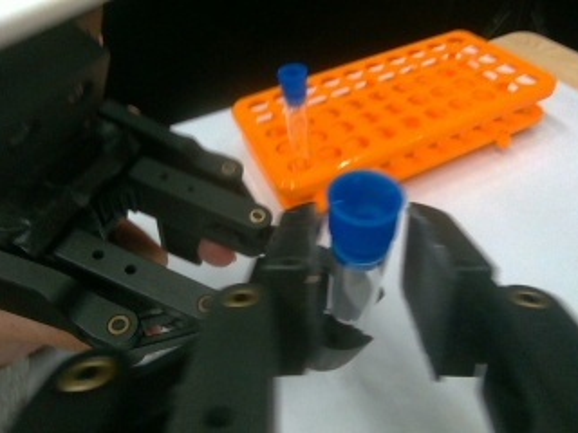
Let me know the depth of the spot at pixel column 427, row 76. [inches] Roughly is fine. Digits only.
13
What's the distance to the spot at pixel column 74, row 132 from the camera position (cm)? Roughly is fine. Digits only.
14
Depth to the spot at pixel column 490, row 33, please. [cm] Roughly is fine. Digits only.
130
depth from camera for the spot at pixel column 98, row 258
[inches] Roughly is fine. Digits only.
5
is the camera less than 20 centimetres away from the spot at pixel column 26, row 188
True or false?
true
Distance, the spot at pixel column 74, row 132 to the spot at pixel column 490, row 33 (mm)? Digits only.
1523
